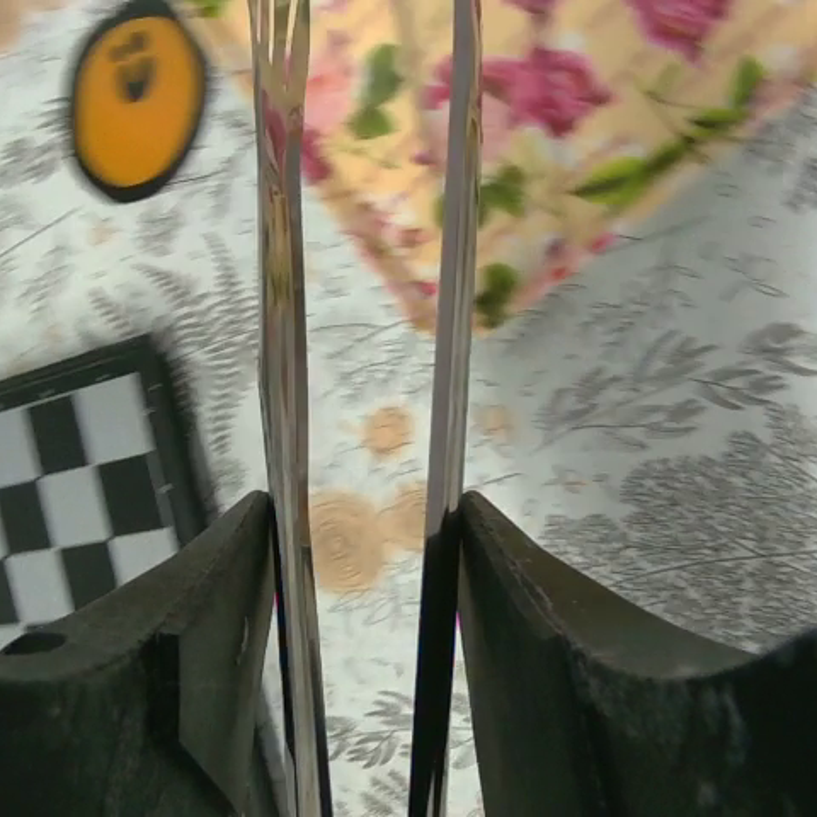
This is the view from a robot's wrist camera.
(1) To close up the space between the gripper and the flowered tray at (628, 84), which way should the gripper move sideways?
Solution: Right.
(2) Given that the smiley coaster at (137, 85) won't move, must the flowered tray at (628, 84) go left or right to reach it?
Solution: Left.
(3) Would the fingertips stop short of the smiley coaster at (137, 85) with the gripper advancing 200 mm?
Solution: Yep.
